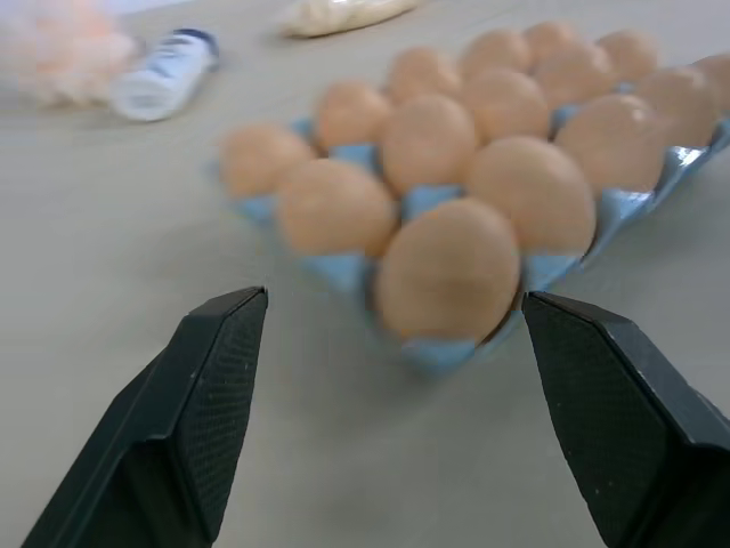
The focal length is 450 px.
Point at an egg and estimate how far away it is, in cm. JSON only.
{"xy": [447, 280], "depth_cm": 11.2}
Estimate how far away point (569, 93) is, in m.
0.19
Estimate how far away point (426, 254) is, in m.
0.12
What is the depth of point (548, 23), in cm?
22.8
